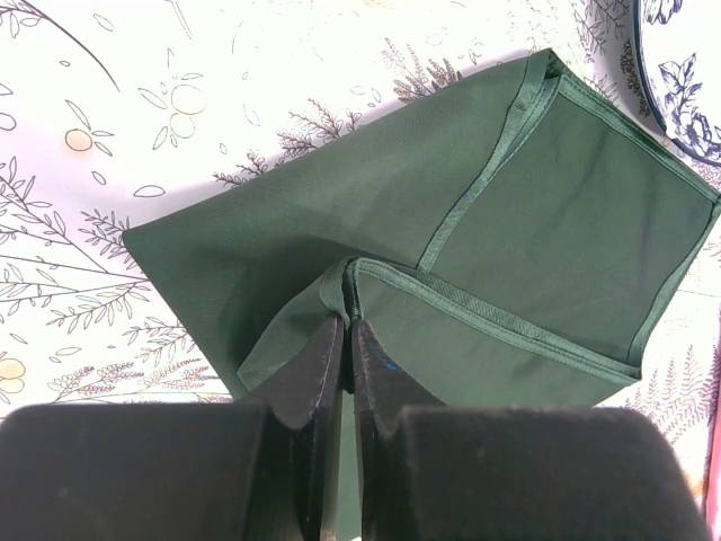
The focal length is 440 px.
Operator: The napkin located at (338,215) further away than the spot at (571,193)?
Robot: No.
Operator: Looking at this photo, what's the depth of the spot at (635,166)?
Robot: 25.8 centimetres.
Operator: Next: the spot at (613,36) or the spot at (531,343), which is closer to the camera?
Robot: The spot at (613,36).
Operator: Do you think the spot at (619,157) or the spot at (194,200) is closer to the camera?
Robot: The spot at (194,200).
